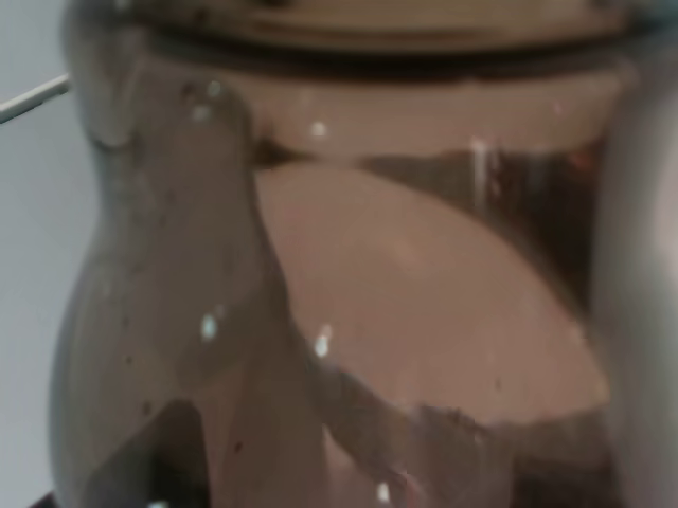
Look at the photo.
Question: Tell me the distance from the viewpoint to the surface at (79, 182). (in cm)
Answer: 34.0 cm.

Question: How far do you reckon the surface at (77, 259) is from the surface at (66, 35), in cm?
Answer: 11.8 cm.

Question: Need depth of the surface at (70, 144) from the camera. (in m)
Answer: 0.340 m.

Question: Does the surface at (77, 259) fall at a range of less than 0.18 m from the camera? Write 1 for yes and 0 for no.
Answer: 0

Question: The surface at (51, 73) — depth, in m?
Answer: 0.340 m.

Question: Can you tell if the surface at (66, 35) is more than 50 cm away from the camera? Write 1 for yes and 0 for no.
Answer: 0

